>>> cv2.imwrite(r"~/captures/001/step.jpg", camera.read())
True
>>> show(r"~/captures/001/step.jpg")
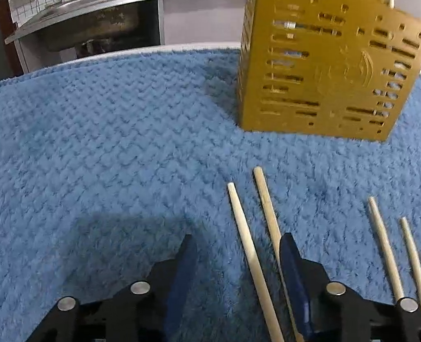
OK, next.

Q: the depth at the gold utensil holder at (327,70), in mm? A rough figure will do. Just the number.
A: 162
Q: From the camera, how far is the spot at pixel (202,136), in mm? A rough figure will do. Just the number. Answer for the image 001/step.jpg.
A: 205
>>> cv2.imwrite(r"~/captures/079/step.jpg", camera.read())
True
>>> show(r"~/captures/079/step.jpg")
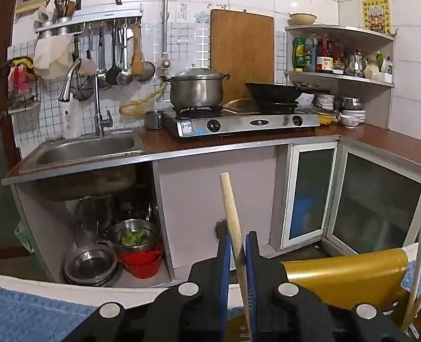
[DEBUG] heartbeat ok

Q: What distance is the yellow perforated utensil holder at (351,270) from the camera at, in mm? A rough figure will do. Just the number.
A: 126
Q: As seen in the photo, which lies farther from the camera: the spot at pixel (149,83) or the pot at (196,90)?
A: spot at pixel (149,83)
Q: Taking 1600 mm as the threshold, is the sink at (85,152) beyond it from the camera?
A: no
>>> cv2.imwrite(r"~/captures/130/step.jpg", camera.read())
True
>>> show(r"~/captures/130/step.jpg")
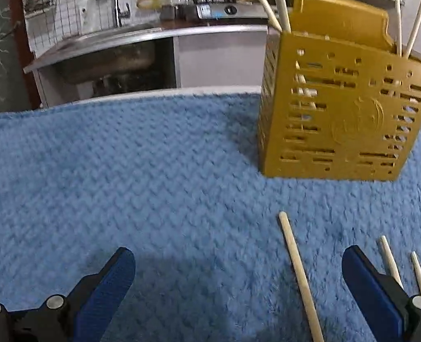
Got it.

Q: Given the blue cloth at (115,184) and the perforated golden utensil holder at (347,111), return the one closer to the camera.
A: perforated golden utensil holder
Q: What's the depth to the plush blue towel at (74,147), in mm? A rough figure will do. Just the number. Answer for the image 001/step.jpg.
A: 198
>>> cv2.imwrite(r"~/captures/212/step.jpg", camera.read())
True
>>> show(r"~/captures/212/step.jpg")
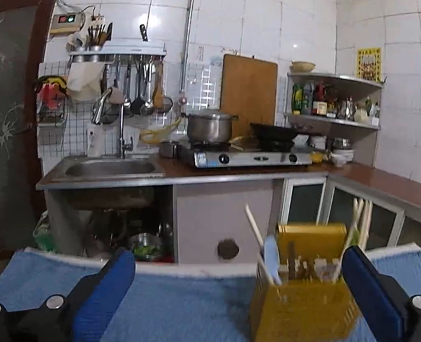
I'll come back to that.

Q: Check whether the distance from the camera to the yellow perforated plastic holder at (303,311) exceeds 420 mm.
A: no
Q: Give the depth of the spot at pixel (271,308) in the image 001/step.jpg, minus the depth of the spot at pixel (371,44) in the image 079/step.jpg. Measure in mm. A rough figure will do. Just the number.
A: -1174
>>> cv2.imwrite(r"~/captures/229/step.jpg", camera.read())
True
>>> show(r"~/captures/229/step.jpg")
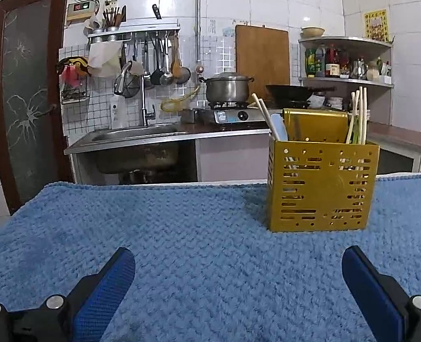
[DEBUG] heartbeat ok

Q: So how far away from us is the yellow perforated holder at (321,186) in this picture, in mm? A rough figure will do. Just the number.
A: 311
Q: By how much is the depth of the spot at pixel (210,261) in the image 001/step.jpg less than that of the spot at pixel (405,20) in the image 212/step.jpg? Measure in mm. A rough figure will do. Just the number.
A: 1034
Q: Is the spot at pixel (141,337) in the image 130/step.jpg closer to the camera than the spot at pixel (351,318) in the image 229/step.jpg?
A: yes
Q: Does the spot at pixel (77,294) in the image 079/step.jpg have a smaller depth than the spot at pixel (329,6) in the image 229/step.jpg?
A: yes
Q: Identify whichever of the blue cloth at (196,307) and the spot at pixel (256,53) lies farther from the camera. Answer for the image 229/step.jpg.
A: spot at pixel (256,53)
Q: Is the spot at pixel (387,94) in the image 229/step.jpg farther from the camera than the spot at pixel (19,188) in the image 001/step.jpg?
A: yes
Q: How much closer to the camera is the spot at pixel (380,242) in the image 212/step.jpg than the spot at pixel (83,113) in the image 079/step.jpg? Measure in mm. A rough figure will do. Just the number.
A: 205
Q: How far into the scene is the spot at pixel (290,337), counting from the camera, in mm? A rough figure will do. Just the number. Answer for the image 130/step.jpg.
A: 119
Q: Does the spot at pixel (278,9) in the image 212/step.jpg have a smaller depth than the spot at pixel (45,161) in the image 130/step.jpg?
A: no
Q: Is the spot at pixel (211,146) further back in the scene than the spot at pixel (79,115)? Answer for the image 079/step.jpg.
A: no
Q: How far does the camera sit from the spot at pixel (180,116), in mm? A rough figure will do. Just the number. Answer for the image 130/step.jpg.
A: 311
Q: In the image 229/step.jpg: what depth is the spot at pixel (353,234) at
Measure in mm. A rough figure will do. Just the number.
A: 310
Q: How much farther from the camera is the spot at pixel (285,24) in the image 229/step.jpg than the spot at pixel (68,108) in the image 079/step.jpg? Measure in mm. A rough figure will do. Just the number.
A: 510
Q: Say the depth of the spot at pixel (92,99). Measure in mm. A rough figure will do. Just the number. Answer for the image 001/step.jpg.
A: 247
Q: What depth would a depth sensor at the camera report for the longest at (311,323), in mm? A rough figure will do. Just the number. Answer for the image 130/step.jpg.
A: 122
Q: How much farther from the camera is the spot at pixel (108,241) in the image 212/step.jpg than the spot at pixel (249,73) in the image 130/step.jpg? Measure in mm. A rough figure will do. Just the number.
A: 247
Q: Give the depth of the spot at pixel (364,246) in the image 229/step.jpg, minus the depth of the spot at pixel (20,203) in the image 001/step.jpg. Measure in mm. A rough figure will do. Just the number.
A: 120
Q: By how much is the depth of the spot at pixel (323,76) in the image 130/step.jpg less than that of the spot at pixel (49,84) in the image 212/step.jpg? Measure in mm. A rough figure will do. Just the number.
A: 1054
